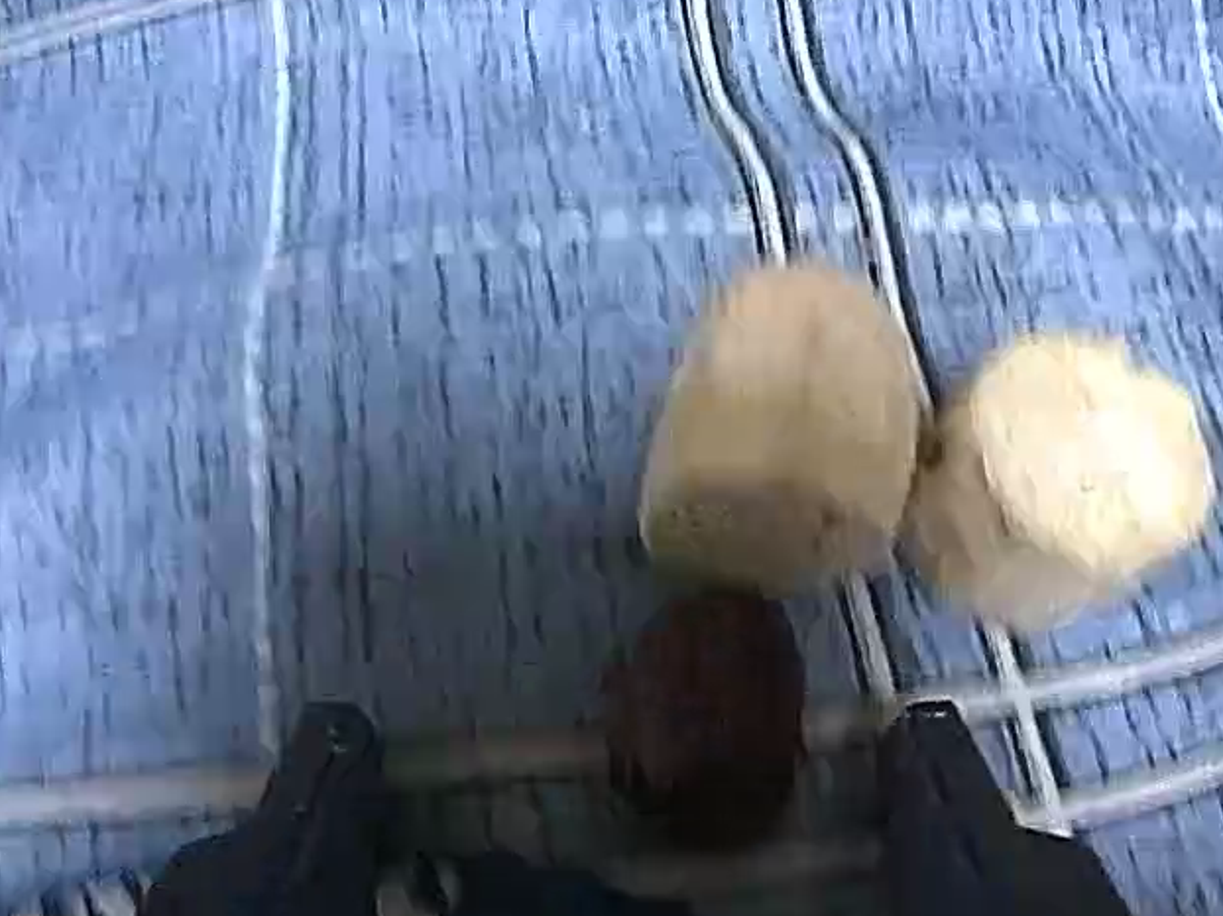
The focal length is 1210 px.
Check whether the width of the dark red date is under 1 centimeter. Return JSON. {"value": false}
